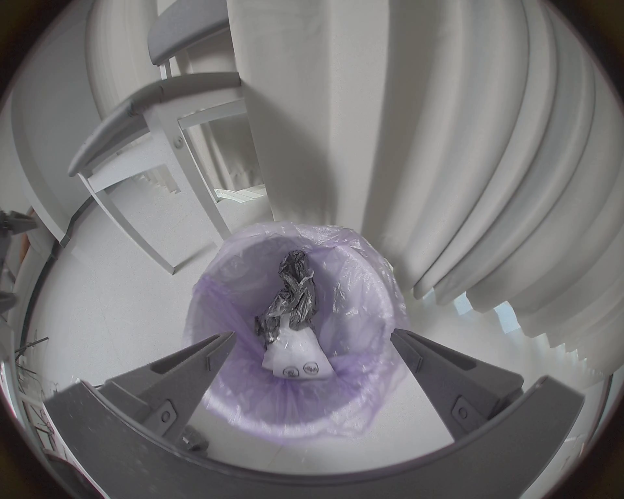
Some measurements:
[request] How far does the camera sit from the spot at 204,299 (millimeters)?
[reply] Somewhere near 177 millimeters.
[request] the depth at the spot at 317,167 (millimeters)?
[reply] I'd estimate 335 millimeters.
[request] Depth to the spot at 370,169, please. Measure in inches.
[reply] It's 8.3 inches away.
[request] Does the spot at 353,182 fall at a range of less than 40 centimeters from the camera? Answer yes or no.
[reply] Yes
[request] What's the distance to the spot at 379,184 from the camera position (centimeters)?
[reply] Somewhere near 23.1 centimeters.
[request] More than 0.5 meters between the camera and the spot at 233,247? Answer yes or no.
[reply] No
